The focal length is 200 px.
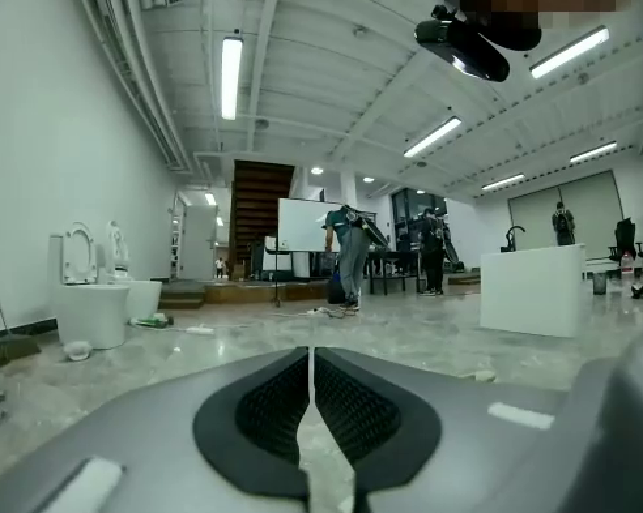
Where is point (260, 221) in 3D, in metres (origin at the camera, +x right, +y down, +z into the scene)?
(-1.552, -0.908, 4.817)

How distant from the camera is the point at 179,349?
38.99 inches

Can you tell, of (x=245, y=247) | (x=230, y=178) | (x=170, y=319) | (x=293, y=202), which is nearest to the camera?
(x=170, y=319)

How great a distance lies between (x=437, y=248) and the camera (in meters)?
3.157

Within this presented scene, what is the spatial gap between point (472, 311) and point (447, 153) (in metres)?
3.133

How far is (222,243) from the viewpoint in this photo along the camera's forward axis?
16.625 feet

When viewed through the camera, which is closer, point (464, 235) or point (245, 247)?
point (245, 247)

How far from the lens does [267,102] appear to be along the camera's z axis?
7.434ft

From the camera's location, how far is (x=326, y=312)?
216.5 cm

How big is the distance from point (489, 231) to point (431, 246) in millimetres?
3993

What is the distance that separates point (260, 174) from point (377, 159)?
2532mm

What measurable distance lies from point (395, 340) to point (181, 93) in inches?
143.80

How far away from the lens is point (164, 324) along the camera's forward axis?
1.372 m

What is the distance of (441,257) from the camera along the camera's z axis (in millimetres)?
3173

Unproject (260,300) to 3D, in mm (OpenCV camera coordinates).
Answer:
(-978, 721, 3025)

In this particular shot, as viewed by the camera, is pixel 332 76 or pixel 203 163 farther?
pixel 203 163

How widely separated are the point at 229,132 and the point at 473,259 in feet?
24.717

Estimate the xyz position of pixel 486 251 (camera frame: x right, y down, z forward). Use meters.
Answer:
(5.323, -0.163, 5.252)

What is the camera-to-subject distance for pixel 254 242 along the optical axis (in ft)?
16.410

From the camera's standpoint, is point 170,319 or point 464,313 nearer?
point 170,319

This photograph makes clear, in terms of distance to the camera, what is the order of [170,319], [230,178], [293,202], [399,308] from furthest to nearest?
1. [230,178]
2. [293,202]
3. [399,308]
4. [170,319]

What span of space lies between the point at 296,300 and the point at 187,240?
3353 mm

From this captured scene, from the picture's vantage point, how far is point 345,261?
249.3cm
